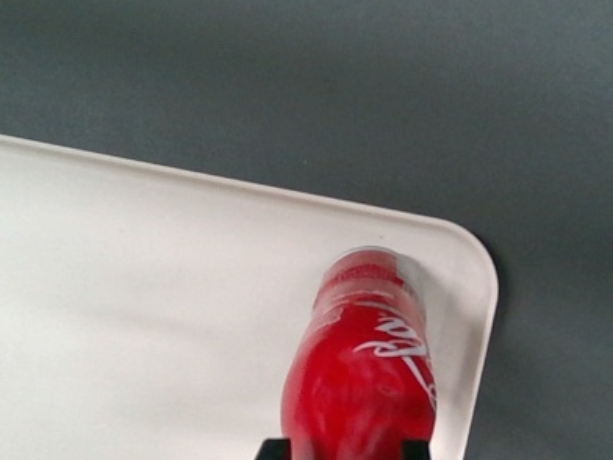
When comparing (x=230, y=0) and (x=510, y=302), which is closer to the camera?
(x=510, y=302)

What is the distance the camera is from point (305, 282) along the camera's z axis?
319 mm

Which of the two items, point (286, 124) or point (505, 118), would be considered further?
point (286, 124)

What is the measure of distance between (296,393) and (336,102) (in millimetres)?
194

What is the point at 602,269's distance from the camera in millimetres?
285

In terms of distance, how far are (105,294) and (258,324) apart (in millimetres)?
89

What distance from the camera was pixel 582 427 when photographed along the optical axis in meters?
0.28

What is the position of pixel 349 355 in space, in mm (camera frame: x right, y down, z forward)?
(12, 35, 163)

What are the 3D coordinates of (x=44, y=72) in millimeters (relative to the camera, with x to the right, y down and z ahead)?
(-146, -88, 361)

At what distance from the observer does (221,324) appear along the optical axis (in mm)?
329

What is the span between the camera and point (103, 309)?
0.35m

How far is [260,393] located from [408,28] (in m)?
0.21

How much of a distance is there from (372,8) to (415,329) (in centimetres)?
19.4

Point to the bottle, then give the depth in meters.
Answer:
(360, 377), 0.155 meters

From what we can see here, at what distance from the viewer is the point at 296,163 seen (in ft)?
1.06

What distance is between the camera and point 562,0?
0.967 feet

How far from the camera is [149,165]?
0.34 m
